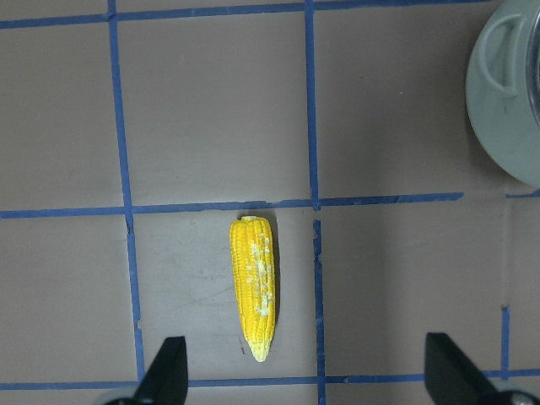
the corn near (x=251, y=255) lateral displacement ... left: 4cm
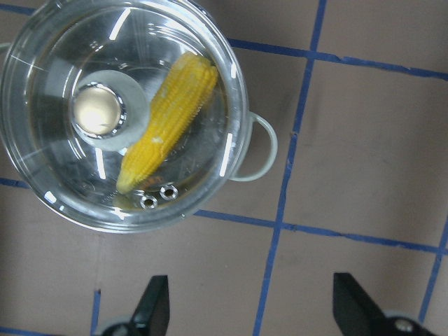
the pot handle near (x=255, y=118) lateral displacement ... right: 2cm
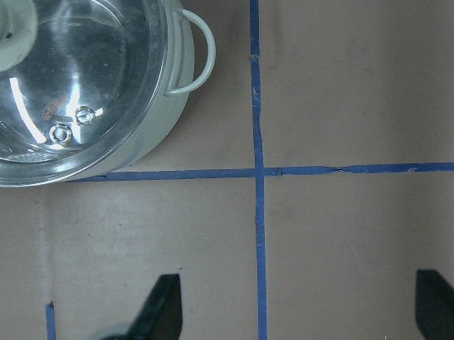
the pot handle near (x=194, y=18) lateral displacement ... left: 7cm
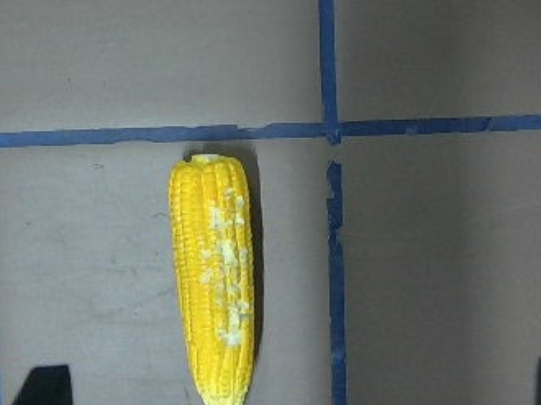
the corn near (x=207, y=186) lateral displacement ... left: 3cm
